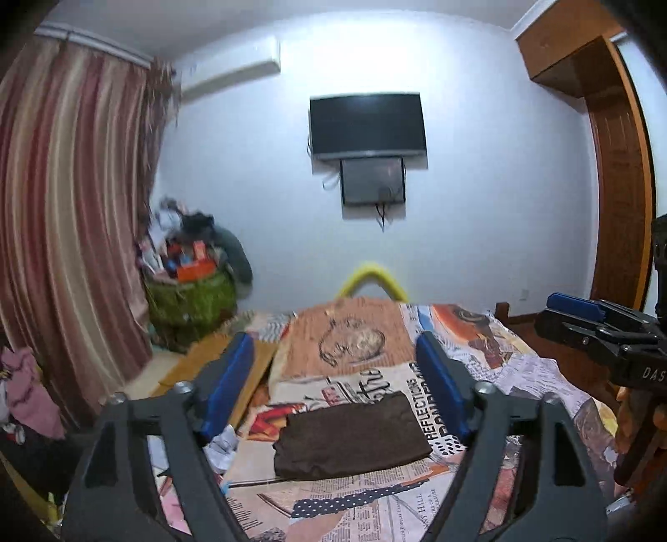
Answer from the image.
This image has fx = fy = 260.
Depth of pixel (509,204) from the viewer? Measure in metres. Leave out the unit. 1.509
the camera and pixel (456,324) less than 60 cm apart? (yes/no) no
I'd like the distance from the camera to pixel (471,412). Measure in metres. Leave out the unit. 0.074
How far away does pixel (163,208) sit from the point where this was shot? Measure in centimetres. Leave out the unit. 167.2
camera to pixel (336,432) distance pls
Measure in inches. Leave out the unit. 16.0
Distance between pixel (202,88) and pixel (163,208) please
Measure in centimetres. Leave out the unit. 103.2
